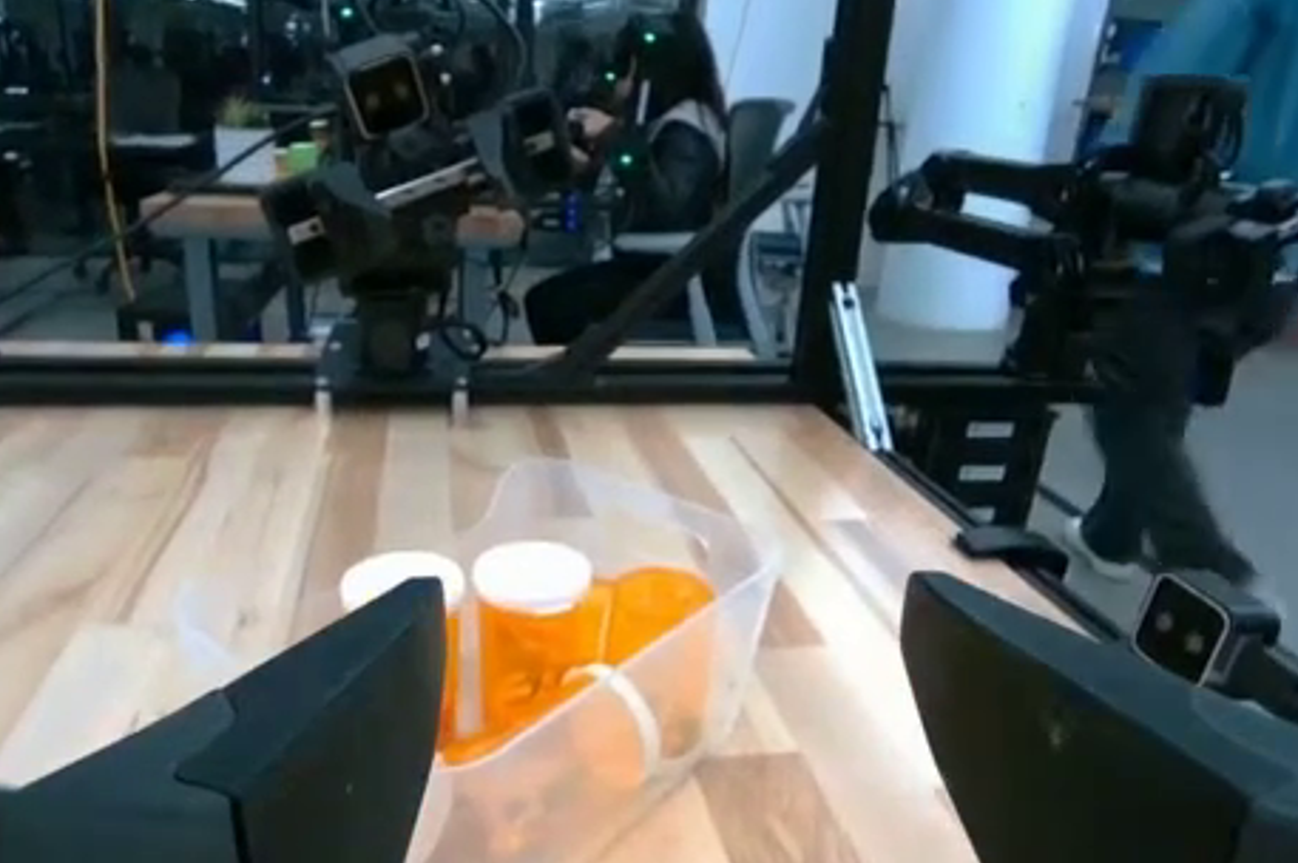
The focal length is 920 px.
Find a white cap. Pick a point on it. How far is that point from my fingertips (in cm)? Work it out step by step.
Where the fingertips would meet: pixel (686, 619), depth ≈ 11.0 cm
White cap: pixel (532, 574), depth ≈ 36.1 cm
Forward = object depth − fingertip depth = 36.1 − 11.0 = 25.1 cm
Right of the fingertips ≈ -3.7 cm
Down from the fingertips ≈ 2.6 cm
Distance = √(forward² + right² + down²) = √(25.1² + (-3.7)² + 2.6²) = 25.5 cm
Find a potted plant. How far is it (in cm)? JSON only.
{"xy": [237, 120], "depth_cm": 238.0}
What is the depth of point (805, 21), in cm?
346.2
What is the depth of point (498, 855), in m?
0.302
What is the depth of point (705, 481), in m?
0.653
